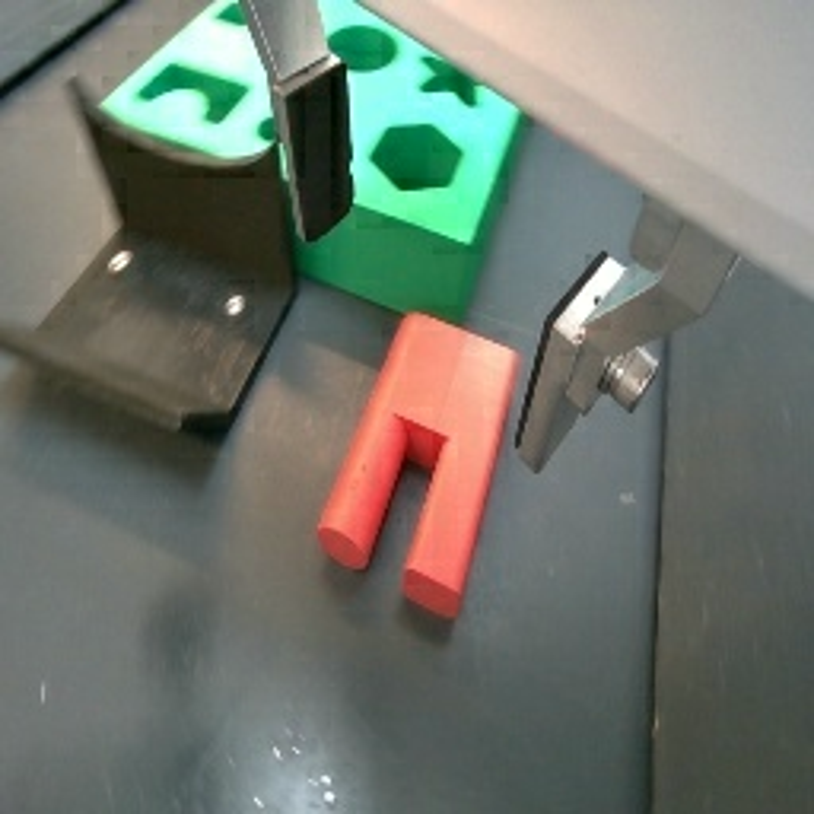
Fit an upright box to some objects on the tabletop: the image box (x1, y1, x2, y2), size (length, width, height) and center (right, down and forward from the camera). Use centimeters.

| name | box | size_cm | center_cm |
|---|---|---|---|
| red U-shaped block | [318, 315, 518, 617] | [10.0, 6.1, 2.4] | [0.9, 1.6, 23.0] |

